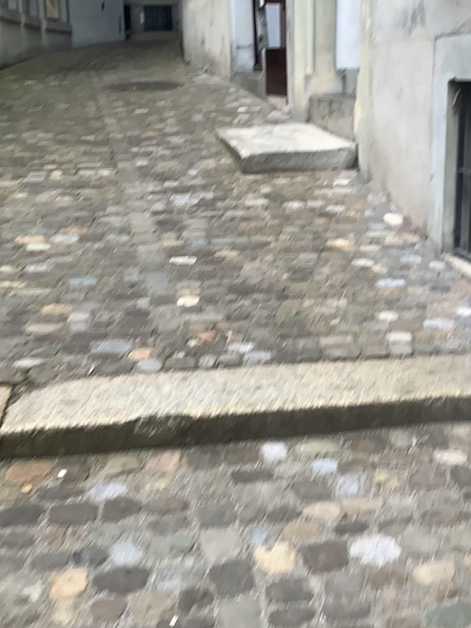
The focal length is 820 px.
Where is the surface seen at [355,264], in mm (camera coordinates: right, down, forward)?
(479, -199, 3271)

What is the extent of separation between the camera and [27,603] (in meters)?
1.83

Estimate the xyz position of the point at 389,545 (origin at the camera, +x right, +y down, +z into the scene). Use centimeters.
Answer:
(36, 54, 197)

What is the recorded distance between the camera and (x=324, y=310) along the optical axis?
114 inches

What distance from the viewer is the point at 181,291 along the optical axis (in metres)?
3.02

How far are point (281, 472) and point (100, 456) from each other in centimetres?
48

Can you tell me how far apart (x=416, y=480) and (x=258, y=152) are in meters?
2.76

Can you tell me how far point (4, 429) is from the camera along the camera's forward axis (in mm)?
2315

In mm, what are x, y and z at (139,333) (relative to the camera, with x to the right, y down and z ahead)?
(-314, 62, 2735)

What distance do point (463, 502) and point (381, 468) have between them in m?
0.23

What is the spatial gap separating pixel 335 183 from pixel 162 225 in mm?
1059

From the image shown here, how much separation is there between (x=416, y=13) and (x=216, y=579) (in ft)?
9.00

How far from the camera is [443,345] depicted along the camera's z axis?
8.75ft

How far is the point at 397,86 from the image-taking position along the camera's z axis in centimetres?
385

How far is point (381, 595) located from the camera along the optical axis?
1842mm

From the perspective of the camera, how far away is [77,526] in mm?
2023

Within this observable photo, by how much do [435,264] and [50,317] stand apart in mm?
1542

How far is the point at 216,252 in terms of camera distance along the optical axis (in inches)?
132
